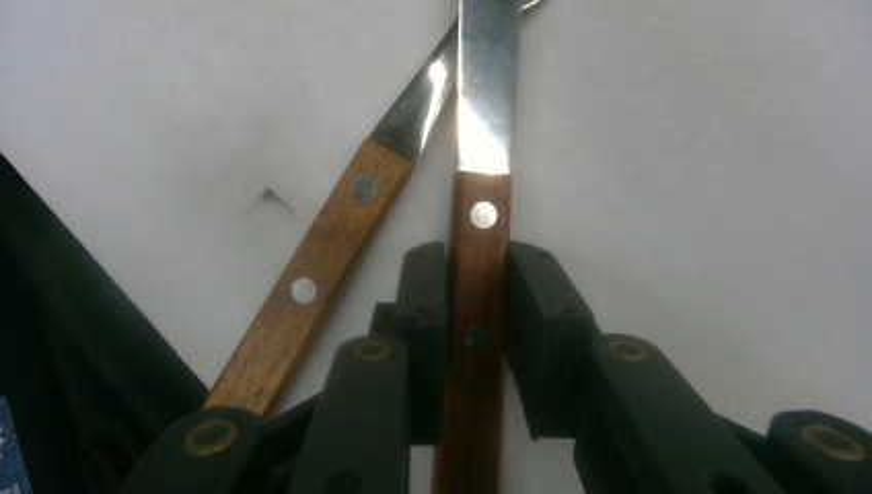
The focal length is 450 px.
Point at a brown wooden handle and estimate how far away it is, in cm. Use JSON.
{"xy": [270, 353], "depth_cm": 10.3}
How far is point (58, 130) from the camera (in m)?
0.117
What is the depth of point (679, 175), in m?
0.111
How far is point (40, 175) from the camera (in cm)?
11.7
